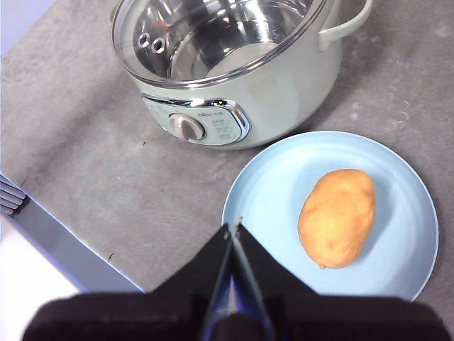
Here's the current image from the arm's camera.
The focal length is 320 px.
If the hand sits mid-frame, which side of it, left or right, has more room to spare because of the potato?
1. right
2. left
2
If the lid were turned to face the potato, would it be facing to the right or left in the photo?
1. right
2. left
1
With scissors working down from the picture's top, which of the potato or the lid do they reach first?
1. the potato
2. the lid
2
